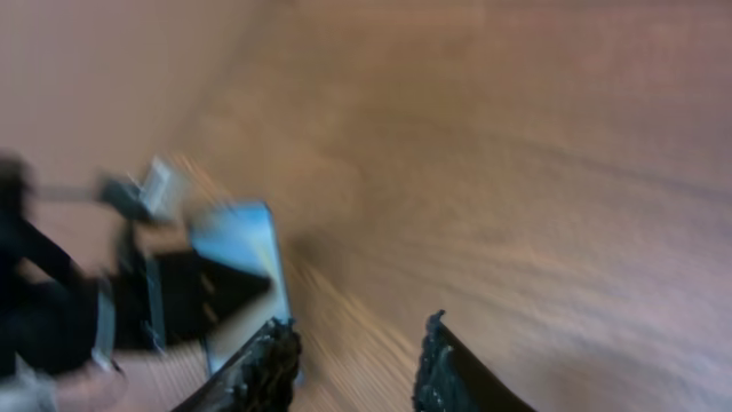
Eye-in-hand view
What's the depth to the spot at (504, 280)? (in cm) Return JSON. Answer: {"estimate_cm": 29.5}
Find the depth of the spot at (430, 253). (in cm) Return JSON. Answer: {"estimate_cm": 34.0}
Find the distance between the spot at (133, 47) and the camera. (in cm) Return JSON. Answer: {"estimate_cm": 65.6}
